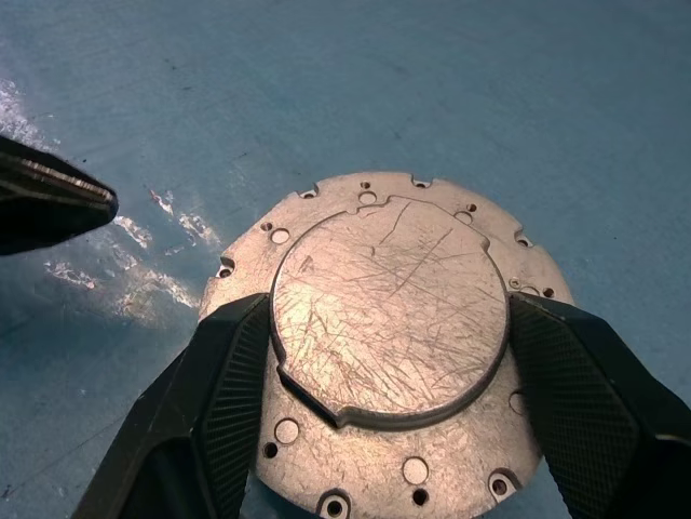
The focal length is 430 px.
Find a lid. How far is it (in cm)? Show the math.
Position in the image: (389, 314)
Endpoints: (276, 335), (504, 293)
Span in the image = sqrt((504 - 276)^2 + (335 - 293)^2) = 232 px
Physical span: about 5.4 cm
Depth = focal length * physical span / span in the image = 430 * 5.4 / 232 = 10.0 cm
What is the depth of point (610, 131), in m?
0.226
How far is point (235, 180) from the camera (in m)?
0.180
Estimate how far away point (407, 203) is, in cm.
11.7
